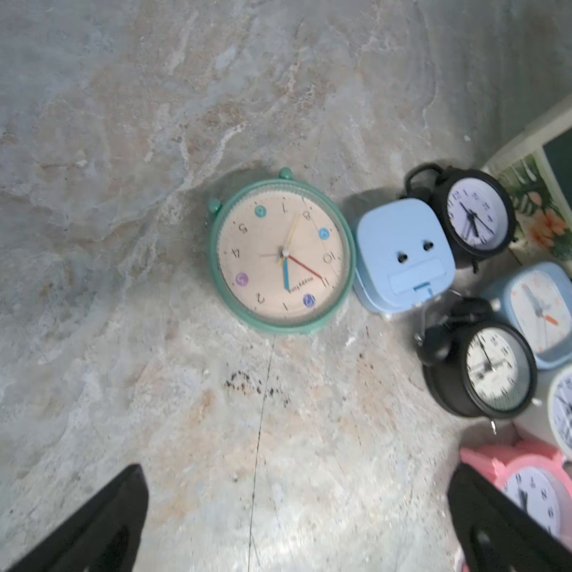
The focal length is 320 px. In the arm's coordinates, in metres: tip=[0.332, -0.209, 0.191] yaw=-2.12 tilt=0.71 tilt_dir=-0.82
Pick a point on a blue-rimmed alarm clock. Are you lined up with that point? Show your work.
Blue-rimmed alarm clock: pixel (404, 267)
Where the gripper would land if it went straight down: (249, 402)
Error right in the image ≈ 0.132 m
Error up in the image ≈ 0.109 m
Image right, in the arm's axes = (cos(yaw), sin(yaw)) = (cos(-2.12), sin(-2.12)) = (-0.522, -0.853)
Image up, in the arm's axes = (-sin(yaw), cos(yaw)) = (0.853, -0.522)
Move = error right * image right + error up * image up = 0.132 * (-0.522, -0.853) + 0.109 * (0.853, -0.522) = (0.024, -0.169) m
Target = tip + move = (0.332, -0.209) + (0.024, -0.169) = (0.356, -0.378) m
Length of the move = sqrt(0.024^2 + (-0.169)^2) = 0.171 m
Lined up (within 0.02 m)? 0.171 >= 0.02, so no
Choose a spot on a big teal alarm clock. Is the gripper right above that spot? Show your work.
Big teal alarm clock: pixel (280, 241)
Where the gripper would land if it went straight down: (249, 402)
Error right in the image ≈ 0.020 m
Error up in the image ≈ 0.125 m
Image right, in the arm's axes = (cos(yaw), sin(yaw)) = (cos(-2.12), sin(-2.12)) = (-0.522, -0.853)
Image up, in the arm's axes = (-sin(yaw), cos(yaw)) = (0.853, -0.522)
Move = error right * image right + error up * image up = 0.020 * (-0.522, -0.853) + 0.125 * (0.853, -0.522) = (0.096, -0.082) m
Target = tip + move = (0.332, -0.209) + (0.096, -0.082) = (0.428, -0.291) m
Length of the move = sqrt(0.096^2 + (-0.082)^2) = 0.126 m
Lined up (within 0.02 m)? 0.126 >= 0.02, so no
